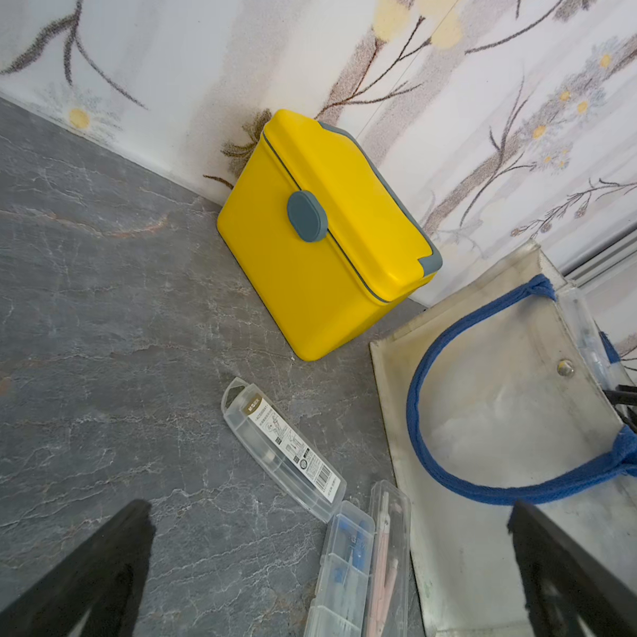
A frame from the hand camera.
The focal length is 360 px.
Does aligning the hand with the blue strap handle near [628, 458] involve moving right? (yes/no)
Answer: Yes.
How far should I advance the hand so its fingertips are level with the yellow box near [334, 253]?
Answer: 26cm.
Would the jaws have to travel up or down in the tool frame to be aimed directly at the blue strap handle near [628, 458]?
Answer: Down.
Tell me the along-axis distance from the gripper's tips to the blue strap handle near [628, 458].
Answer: 10cm.
